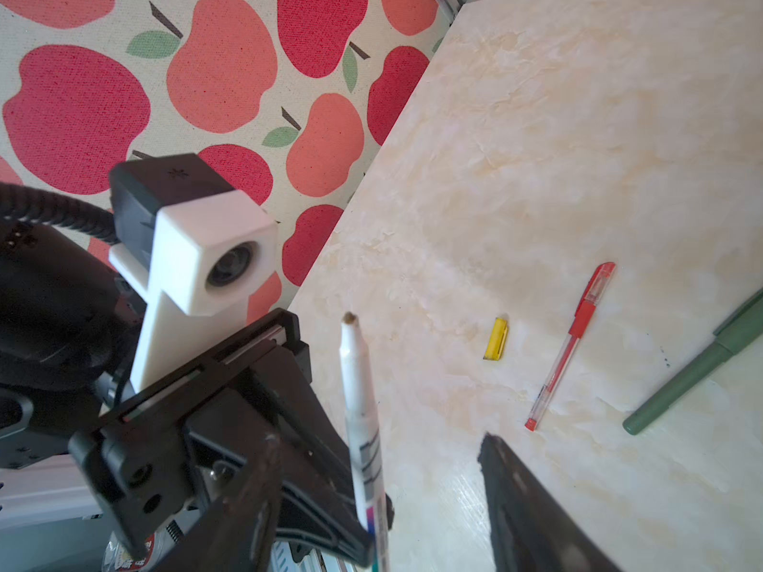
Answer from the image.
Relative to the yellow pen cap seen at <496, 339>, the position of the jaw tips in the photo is lower.
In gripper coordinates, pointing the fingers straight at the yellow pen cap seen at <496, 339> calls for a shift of 0.117 m right and 0.111 m down.
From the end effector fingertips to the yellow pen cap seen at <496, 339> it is 0.258 m.
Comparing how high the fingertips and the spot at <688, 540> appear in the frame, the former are higher.
